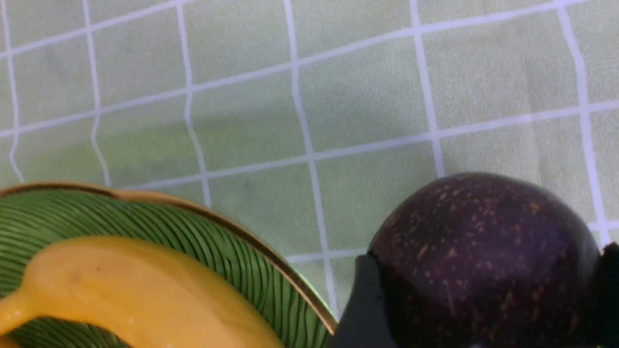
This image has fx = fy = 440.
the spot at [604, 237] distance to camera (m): 0.147
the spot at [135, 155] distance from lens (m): 0.197
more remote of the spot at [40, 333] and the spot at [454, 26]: spot at [40, 333]
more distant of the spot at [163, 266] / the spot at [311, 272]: spot at [311, 272]
